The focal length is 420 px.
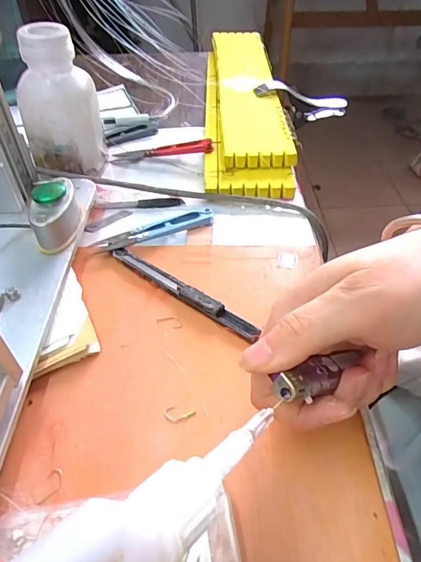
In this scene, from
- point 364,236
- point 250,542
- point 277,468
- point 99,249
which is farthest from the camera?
point 364,236

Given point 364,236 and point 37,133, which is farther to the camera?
point 364,236

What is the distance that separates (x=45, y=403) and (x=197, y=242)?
0.521 ft

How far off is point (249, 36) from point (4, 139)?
43.3 centimetres

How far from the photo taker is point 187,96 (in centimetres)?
52.0

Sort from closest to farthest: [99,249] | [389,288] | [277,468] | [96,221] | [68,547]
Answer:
[68,547]
[389,288]
[277,468]
[99,249]
[96,221]

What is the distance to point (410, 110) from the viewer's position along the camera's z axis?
1.91m

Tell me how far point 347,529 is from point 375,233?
4.282 ft

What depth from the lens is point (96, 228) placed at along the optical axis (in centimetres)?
34.8

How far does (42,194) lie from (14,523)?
19.5cm

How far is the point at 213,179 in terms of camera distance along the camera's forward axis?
372 mm

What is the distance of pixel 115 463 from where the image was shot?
213 millimetres

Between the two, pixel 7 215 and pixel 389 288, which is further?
pixel 7 215

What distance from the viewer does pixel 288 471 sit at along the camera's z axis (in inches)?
8.21

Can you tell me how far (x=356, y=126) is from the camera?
1793 mm

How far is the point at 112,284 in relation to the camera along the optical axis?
29.7 cm

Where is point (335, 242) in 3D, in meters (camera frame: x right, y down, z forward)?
(0.413, -0.126, 1.380)

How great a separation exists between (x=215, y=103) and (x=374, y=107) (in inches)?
68.49

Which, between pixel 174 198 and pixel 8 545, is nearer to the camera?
pixel 8 545

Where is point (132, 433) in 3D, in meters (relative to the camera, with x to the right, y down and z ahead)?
(-0.041, 0.082, 0.224)

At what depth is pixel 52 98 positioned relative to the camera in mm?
332

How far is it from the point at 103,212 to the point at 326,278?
0.772 feet

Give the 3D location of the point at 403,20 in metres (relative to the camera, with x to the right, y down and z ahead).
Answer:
(0.767, -1.033, 1.661)
